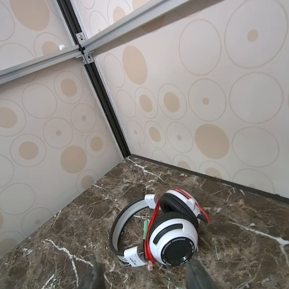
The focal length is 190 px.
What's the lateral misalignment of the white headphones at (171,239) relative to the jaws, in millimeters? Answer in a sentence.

The side-to-side move that centers the gripper on the white headphones at (171,239) is 48 mm to the right.

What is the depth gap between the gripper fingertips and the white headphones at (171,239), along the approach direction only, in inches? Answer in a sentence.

Looking down the gripper's axis, the fingertips are behind the white headphones at (171,239) by 7.1 in.

